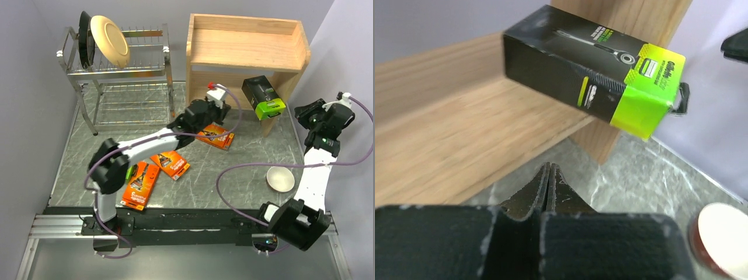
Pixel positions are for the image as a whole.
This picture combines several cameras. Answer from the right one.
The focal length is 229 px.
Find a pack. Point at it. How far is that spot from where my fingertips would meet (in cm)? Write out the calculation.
Where the fingertips would meet: at (551, 168), depth ≈ 14.9 cm
Pack: at (591, 70), depth ≈ 21.5 cm
Forward = object depth - fingertip depth = 21.5 - 14.9 = 6.6 cm
Right of the fingertips ≈ 3.5 cm
Down from the fingertips ≈ -8.5 cm
Total distance = √(forward² + right² + down²) = √(6.6² + 3.5² + (-8.5)²) = 11.3 cm
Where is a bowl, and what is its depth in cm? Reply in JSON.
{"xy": [725, 233], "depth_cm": 36.1}
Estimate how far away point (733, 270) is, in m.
0.325
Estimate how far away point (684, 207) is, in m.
0.443
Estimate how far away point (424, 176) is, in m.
0.185
